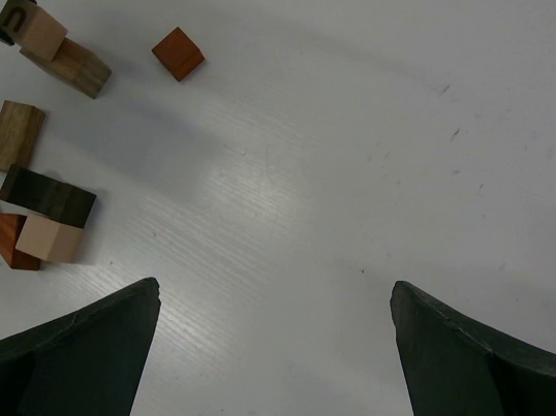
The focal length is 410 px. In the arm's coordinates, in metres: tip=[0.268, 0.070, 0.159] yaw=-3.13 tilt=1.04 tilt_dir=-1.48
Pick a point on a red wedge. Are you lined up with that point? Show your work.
Red wedge: pixel (6, 242)
Going straight down, the gripper lands at: (312, 296)
Gap right in the image: about -0.229 m
Gap up in the image: about 0.040 m
Image right, in the arm's axes = (cos(yaw), sin(yaw)) = (cos(-3.13), sin(-3.13)) = (-1.000, -0.012)
Image up, in the arm's axes = (-sin(yaw), cos(yaw)) = (0.012, -1.000)
Move = gap right * image right + gap up * image up = -0.229 * (-1.000, -0.012) + 0.040 * (0.012, -1.000) = (0.229, -0.037) m
Goal = tip + move = (0.268, 0.070) + (0.229, -0.037) = (0.497, 0.033) m
Length of the move = sqrt(0.229^2 + (-0.037)^2) = 0.232 m
Lined up (within 0.02 m)? 0.232 >= 0.02, so no
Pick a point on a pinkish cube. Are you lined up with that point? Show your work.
Pinkish cube: pixel (51, 242)
Going straight down, the gripper lands at: (312, 296)
Gap right in the image: about -0.191 m
Gap up in the image: about 0.039 m
Image right, in the arm's axes = (cos(yaw), sin(yaw)) = (cos(-3.13), sin(-3.13)) = (-1.000, -0.012)
Image up, in the arm's axes = (-sin(yaw), cos(yaw)) = (0.012, -1.000)
Move = gap right * image right + gap up * image up = -0.191 * (-1.000, -0.012) + 0.039 * (0.012, -1.000) = (0.191, -0.037) m
Goal = tip + move = (0.268, 0.070) + (0.191, -0.037) = (0.459, 0.033) m
Length of the move = sqrt(0.191^2 + (-0.037)^2) = 0.195 m
Lined up (within 0.02 m)? 0.195 >= 0.02, so no
